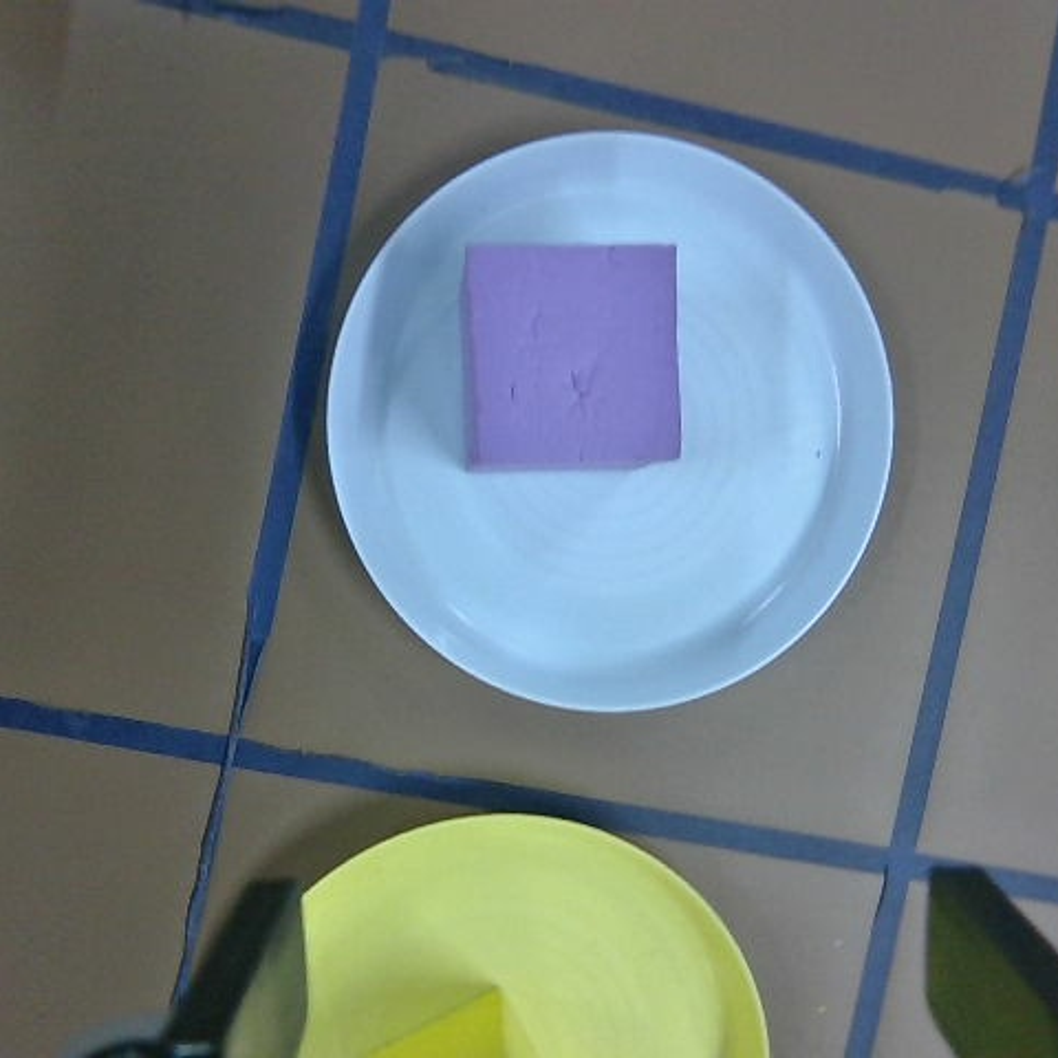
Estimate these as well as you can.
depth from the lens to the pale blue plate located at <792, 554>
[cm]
roughly 35.8 centimetres
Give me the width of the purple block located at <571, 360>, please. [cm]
roughly 6.0 centimetres
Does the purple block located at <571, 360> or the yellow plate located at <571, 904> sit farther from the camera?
the yellow plate
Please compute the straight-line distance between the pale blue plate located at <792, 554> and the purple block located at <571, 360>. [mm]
roughly 121 millimetres
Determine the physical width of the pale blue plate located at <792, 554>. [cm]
roughly 19.2 centimetres
